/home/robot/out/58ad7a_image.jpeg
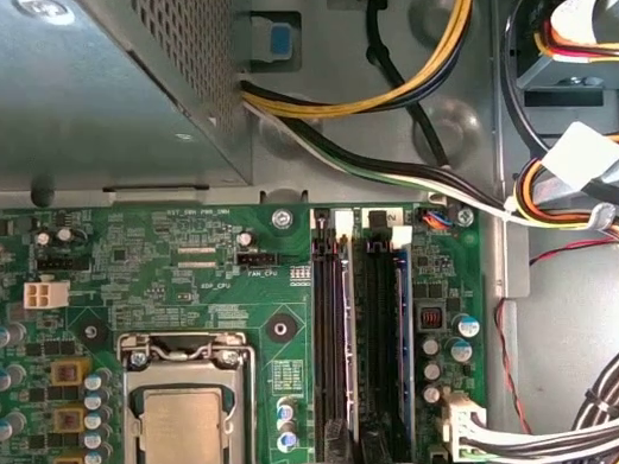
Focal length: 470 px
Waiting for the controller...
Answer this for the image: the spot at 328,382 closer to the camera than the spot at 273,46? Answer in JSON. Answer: {"estimate": true}
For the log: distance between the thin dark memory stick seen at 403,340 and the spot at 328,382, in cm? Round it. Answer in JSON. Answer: {"estimate_cm": 3}
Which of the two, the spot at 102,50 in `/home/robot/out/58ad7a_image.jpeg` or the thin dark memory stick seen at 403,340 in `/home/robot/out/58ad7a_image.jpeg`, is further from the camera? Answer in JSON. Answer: {"estimate": "thin dark memory stick seen at 403,340 in `/home/robot/out/58ad7a_image.jpeg`"}
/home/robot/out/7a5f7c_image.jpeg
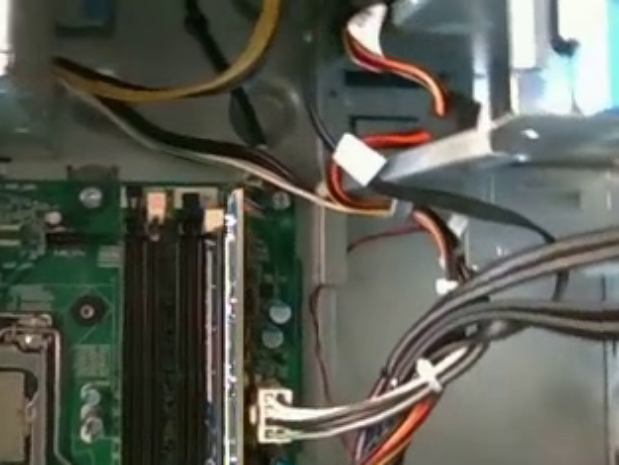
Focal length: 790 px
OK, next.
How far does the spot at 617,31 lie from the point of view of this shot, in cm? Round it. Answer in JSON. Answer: {"estimate_cm": 17}
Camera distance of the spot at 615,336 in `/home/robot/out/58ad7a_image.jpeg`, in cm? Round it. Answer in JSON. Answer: {"estimate_cm": 20}
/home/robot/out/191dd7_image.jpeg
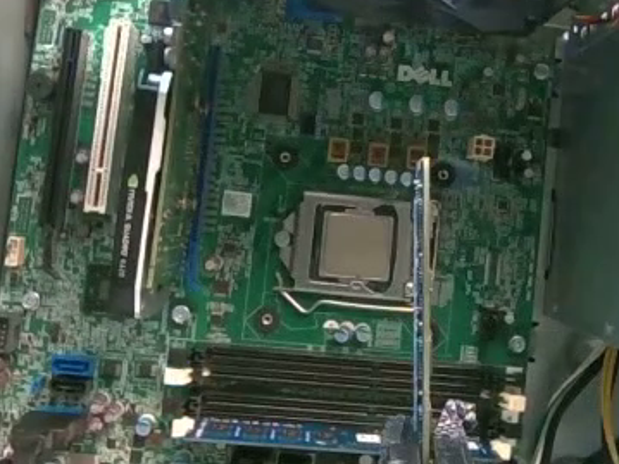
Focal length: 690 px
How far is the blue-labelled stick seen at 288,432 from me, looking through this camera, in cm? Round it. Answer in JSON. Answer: {"estimate_cm": 31}
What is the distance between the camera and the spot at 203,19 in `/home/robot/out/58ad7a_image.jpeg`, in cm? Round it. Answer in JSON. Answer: {"estimate_cm": 13}
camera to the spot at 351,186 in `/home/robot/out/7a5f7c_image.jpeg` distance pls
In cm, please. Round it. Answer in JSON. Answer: {"estimate_cm": 28}
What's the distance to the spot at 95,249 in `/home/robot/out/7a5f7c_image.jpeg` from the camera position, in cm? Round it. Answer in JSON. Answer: {"estimate_cm": 29}
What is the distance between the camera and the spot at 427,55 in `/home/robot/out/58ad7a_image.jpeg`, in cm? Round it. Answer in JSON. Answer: {"estimate_cm": 20}
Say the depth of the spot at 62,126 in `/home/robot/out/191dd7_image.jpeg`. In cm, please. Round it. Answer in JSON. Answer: {"estimate_cm": 31}
